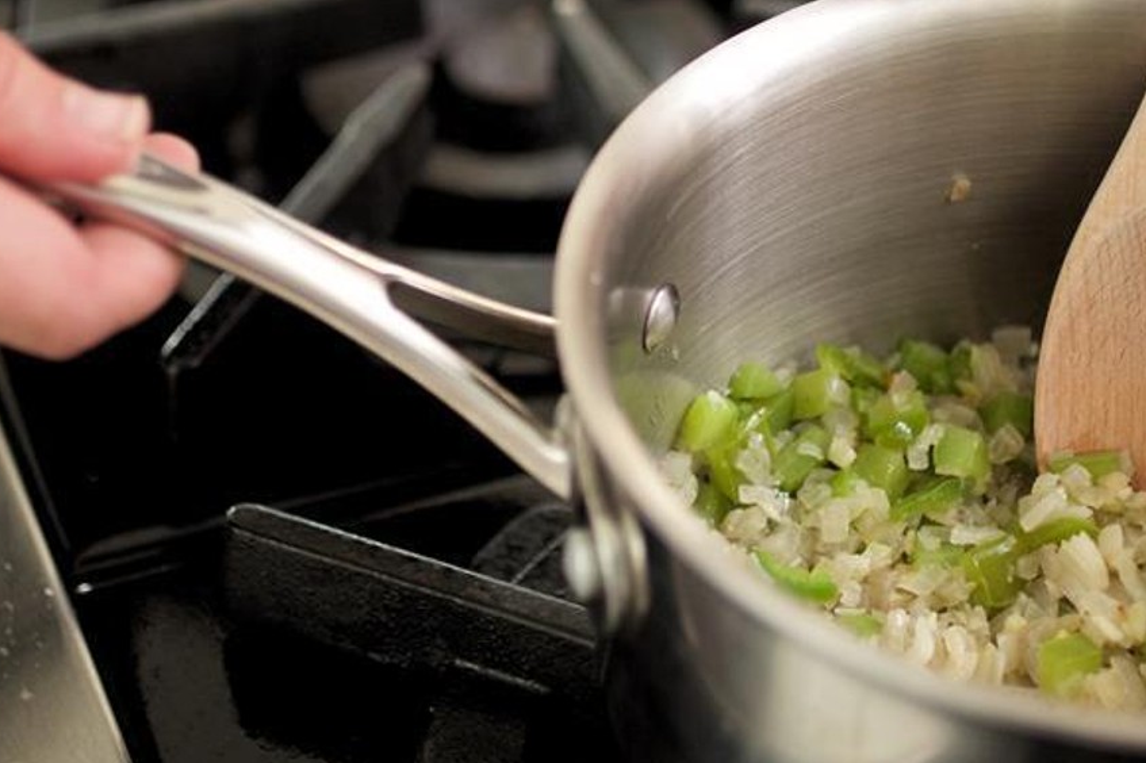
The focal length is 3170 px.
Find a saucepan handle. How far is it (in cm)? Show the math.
Position in the image: (345, 295)
Opposite edges: (52, 188), (570, 459)
Size in pixels = √((570 - 52)² + (459 - 188)²) = 585 px
Physical size ≈ 10.0 cm
Depth = focal length × physical size / size in pixels = 3170 × 10.0 / 585 = 54.2 cm
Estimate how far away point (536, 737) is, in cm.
60.6
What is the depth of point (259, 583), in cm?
63.0
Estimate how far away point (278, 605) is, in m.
0.630
